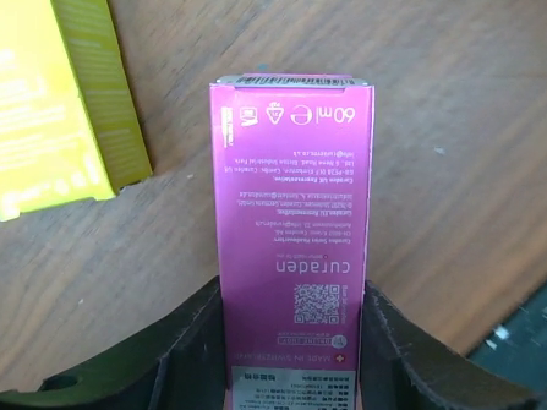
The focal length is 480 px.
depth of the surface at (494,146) Measured from the camera, the surface at (494,146) is 172 mm away.
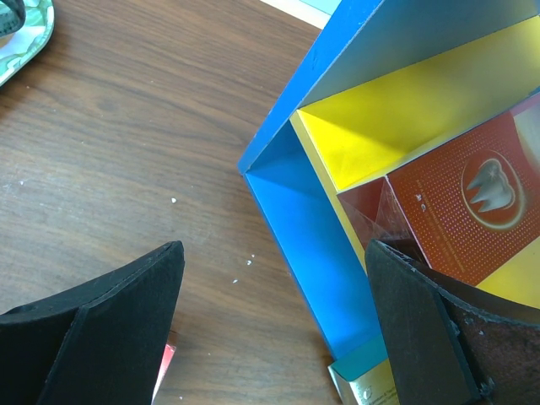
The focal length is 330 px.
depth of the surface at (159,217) Measured from the camera, the surface at (159,217) is 272 mm away.
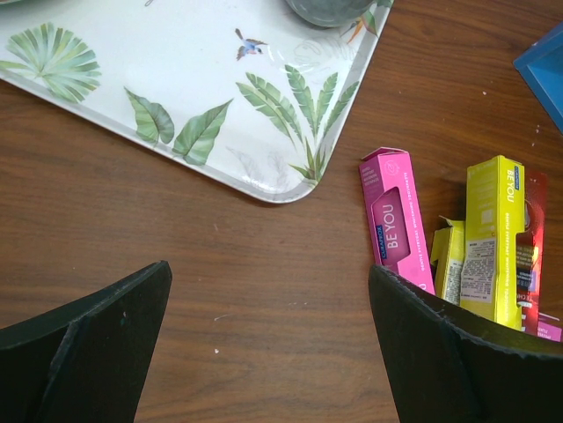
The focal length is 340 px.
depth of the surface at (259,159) Measured from the camera, the surface at (259,159) is 309 mm away.
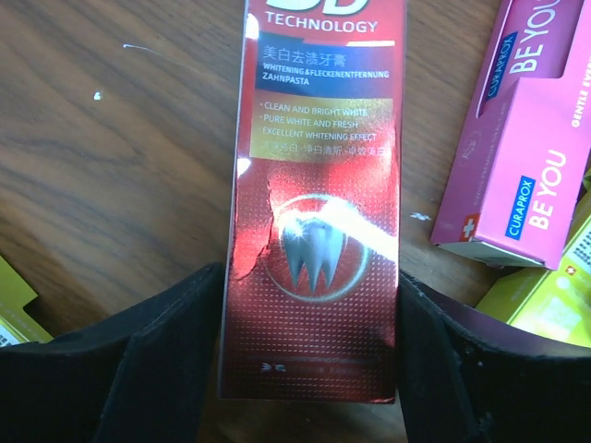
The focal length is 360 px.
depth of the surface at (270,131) Measured from the camera, the surface at (270,131) is 118 mm away.
